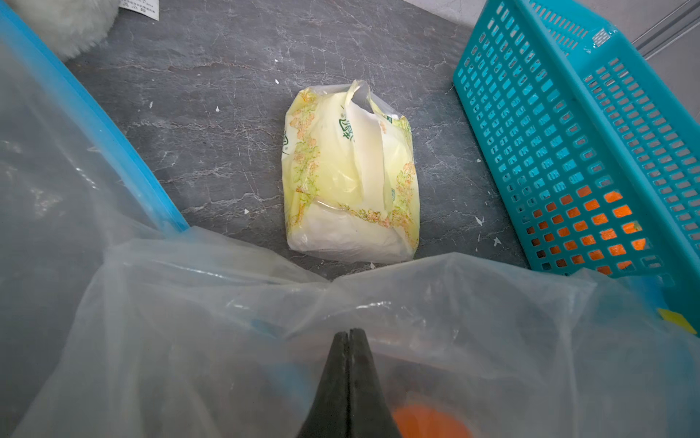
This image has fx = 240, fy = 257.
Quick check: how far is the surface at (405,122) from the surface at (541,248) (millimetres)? I'd say 159 millimetres.
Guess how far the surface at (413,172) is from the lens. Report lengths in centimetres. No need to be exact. About 18 centimetres from the camera.
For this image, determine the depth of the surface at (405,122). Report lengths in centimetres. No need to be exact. Depth: 20 centimetres.
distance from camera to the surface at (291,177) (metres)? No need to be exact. I'd estimate 0.14 metres.
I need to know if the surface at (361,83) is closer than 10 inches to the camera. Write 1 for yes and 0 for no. 1
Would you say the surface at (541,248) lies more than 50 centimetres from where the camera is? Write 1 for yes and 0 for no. 0
